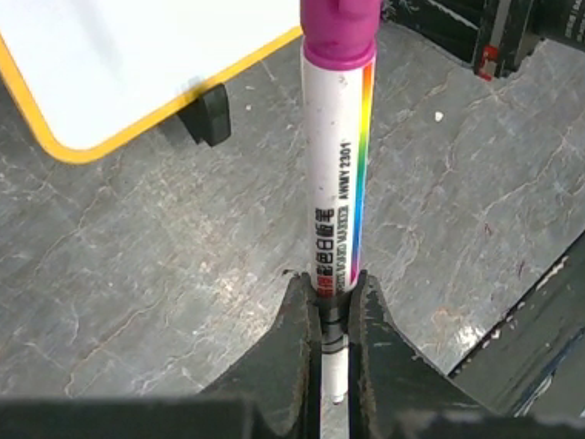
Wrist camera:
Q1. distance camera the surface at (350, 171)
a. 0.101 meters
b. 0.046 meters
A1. a

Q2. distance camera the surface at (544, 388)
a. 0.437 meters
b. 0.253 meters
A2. a

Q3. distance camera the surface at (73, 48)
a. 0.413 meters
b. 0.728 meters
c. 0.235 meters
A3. c

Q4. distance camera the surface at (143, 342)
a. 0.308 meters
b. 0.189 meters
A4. a

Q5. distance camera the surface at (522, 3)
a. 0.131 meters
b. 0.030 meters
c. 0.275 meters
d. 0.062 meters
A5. c

